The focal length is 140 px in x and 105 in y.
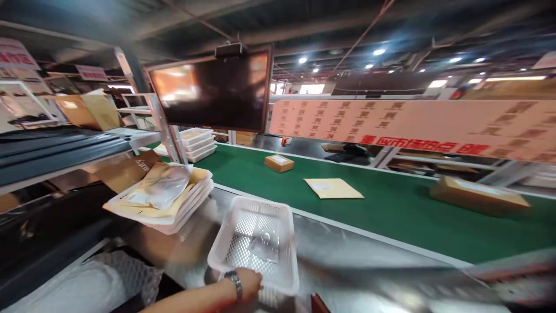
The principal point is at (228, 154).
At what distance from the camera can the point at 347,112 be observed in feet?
1.276

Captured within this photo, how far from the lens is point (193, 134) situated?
165.2 cm

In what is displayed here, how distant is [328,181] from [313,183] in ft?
0.335

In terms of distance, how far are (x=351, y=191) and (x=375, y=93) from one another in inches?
37.49

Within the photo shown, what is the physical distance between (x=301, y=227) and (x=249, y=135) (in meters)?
1.349

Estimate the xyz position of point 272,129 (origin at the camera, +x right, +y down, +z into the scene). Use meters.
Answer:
(0.168, -0.128, 0.519)

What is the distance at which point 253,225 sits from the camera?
2.453 feet

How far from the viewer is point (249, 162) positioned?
1.472 m

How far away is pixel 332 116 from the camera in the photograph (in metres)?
0.410

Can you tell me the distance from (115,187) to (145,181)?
0.463 ft

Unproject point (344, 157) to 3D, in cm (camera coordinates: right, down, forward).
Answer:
(128.7, 3.5, 150.1)

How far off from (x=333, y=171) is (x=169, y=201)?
4.917ft

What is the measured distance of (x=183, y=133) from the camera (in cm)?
158.9

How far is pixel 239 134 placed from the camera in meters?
1.868

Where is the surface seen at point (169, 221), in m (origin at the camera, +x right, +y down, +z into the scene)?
(-0.214, 0.323, 0.507)

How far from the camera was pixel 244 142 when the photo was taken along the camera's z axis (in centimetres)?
182.1

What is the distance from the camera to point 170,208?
0.564 meters
